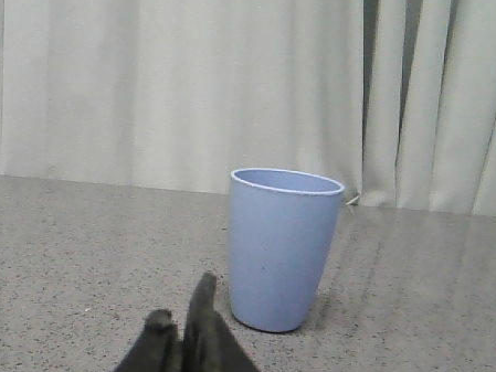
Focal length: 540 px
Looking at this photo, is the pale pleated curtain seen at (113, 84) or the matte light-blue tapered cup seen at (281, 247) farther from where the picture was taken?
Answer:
the pale pleated curtain
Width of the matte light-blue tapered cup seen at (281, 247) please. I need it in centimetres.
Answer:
6.8 cm
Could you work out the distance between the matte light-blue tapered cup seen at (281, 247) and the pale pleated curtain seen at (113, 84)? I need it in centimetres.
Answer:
47.4 cm
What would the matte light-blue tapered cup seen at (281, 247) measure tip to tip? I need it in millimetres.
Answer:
123 mm
